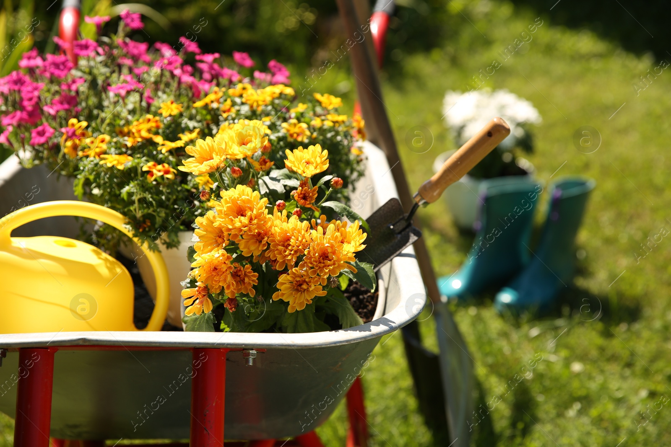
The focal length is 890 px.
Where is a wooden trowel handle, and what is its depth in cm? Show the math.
Position in the image: (464, 160)
Opposite edges: (417, 202), (505, 122)
Size in pixels = sqrt((505 - 417)**2 + (202 - 122)**2) = 119 px
Actual size ~ 14.2 cm
Distance = focal length * actual size / size in pixels = 890 * 14.2 / 119 = 106.2 cm
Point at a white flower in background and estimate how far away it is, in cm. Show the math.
Position in the image: (486, 110)
Opposite edges: (443, 110), (542, 118)
Size in pixels = sqrt((542 - 443)**2 + (118 - 110)**2) = 99 px
Actual size ~ 19.7 cm
Distance = focal length * actual size / size in pixels = 890 * 19.7 / 99 = 177.1 cm
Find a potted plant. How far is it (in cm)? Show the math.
Position in the image: (498, 158)
Opposite edges: (464, 228), (502, 90)
Size in pixels = sqrt((502 - 464)**2 + (228 - 90)**2) = 143 px
Actual size ~ 28.6 cm
Distance = focal length * actual size / size in pixels = 890 * 28.6 / 143 = 178.0 cm
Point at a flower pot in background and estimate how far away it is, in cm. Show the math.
Position in the image: (469, 189)
Opposite edges: (447, 202), (533, 165)
Size in pixels = sqrt((533 - 447)**2 + (202 - 165)**2) = 94 px
Actual size ~ 19.0 cm
Distance = focal length * actual size / size in pixels = 890 * 19.0 / 94 = 179.9 cm
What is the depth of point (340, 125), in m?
1.137
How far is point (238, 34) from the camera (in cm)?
238.1
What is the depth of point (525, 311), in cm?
157.7
